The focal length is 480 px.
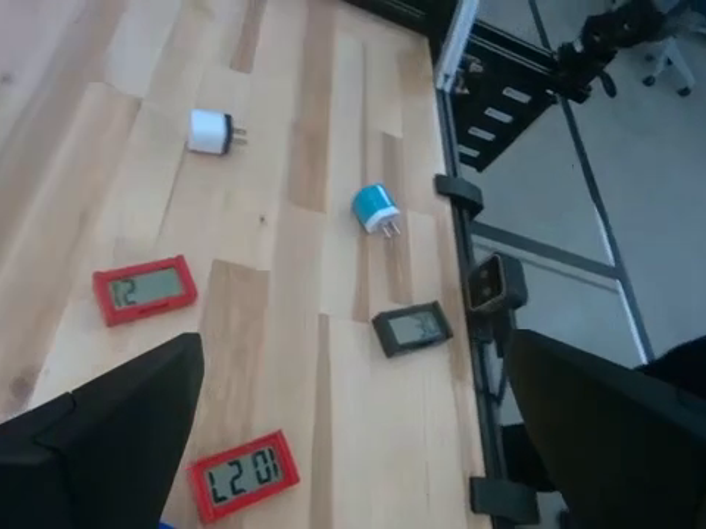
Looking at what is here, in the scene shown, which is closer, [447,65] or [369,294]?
[369,294]

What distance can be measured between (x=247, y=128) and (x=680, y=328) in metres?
2.28

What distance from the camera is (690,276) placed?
7.814 ft

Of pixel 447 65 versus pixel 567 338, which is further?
pixel 567 338

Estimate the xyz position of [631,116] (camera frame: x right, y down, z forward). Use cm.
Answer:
(174.2, -92.8, 311.7)

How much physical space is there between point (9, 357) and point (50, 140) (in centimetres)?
17.8

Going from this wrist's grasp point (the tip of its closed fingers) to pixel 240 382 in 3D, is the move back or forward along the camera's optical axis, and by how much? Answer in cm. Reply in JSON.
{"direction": "forward", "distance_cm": 21.8}

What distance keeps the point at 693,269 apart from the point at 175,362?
9.473 ft

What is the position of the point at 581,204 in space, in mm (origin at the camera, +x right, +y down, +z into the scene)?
(1072, -280, 2326)

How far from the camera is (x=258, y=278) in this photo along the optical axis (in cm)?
37.6

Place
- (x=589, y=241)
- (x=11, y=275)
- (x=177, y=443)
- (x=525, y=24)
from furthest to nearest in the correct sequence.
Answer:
(x=525, y=24), (x=589, y=241), (x=11, y=275), (x=177, y=443)

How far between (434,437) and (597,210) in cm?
227.6

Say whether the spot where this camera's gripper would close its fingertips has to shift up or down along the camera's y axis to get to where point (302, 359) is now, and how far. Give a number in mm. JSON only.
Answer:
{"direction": "down", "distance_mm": 51}

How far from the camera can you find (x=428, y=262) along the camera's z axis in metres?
0.47

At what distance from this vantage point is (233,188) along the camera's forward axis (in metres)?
0.41

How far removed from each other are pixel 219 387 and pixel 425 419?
164 mm

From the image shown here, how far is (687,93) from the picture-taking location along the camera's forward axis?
3.69 metres

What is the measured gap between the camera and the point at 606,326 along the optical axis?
1924 mm

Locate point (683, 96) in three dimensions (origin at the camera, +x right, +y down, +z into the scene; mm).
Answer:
(2409, -1233, 3662)

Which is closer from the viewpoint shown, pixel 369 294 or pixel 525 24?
pixel 369 294

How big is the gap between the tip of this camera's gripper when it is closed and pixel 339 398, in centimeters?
25.8

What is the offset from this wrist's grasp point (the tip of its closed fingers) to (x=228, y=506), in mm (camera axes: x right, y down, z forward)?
(-76, 123, 165)

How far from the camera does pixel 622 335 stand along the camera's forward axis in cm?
193.8

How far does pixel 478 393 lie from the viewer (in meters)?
0.41

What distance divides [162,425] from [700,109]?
456.5cm

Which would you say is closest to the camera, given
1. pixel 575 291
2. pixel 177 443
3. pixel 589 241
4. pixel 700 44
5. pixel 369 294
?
pixel 177 443

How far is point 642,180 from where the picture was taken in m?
2.71
